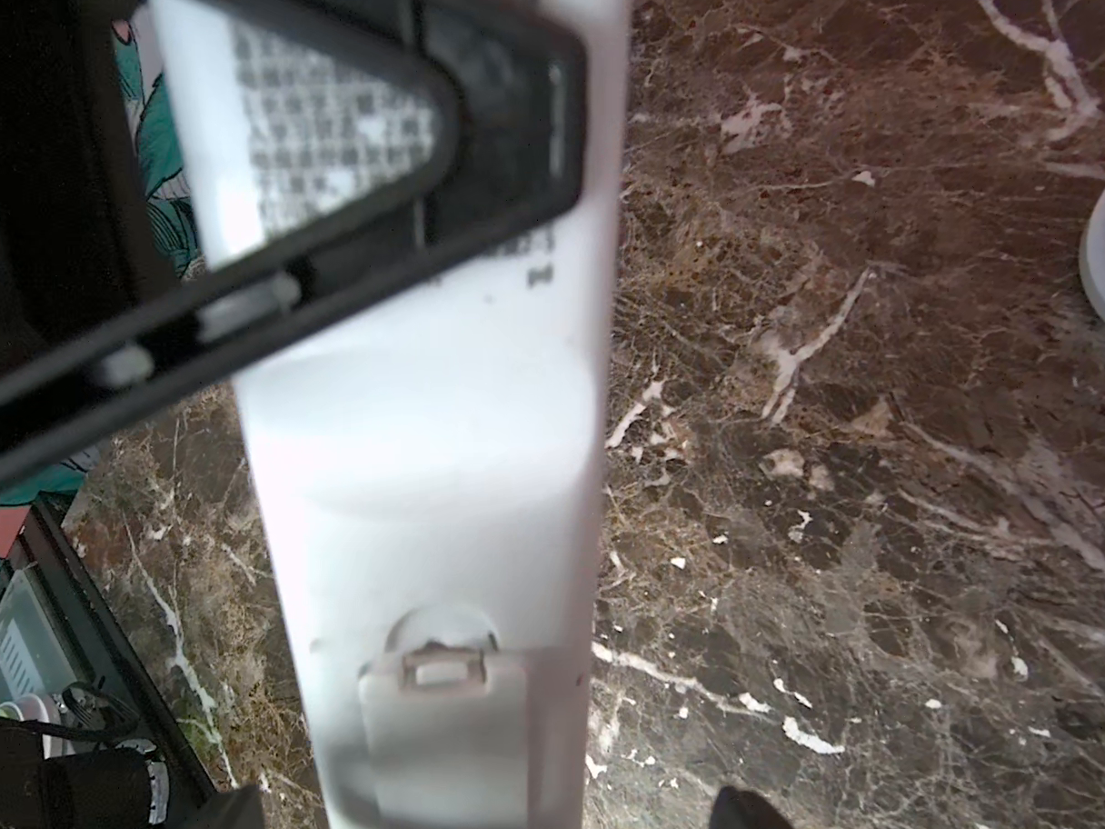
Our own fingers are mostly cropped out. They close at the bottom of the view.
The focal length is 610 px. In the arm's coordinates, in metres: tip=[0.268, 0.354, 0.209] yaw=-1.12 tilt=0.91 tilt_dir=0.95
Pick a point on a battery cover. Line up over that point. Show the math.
Battery cover: pixel (452, 762)
Spot straight below the gripper: (501, 817)
Gap right in the image ≈ -0.004 m
Gap up in the image ≈ 0.008 m
Image right, in the arm's axes = (cos(yaw), sin(yaw)) = (cos(-1.12), sin(-1.12)) = (0.436, -0.900)
Image up, in the arm's axes = (-sin(yaw), cos(yaw)) = (0.900, 0.436)
Move = gap right * image right + gap up * image up = -0.004 * (0.436, -0.900) + 0.008 * (0.900, 0.436) = (0.005, 0.007) m
Goal = tip + move = (0.268, 0.354) + (0.005, 0.007) = (0.273, 0.361) m
Length of the move = sqrt(0.005^2 + 0.007^2) = 0.009 m
Already lined up (within 0.02 m)? 0.009 < 0.02, so yes
